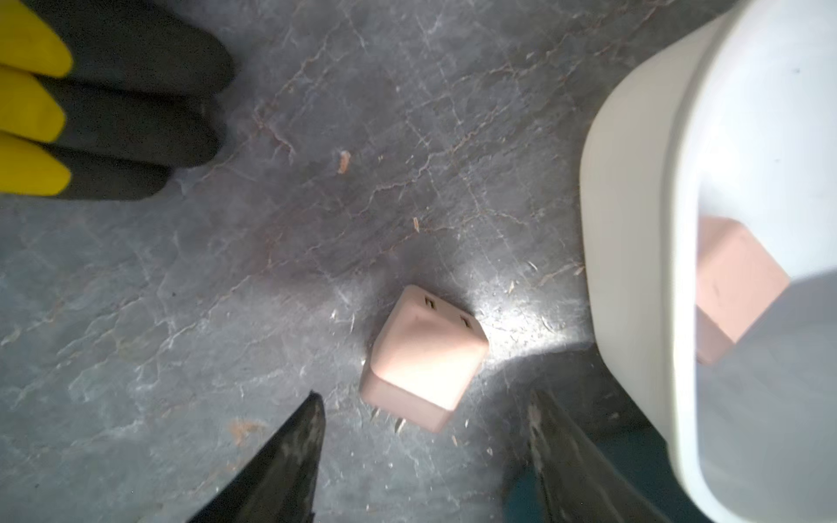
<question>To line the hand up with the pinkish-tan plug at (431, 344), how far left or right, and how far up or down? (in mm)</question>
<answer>right: 4, then up: 12</answer>
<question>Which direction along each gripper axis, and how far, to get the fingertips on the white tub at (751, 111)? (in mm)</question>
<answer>right: 139, then up: 83, then forward: 73</answer>
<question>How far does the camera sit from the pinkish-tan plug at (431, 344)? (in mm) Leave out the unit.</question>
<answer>108</answer>
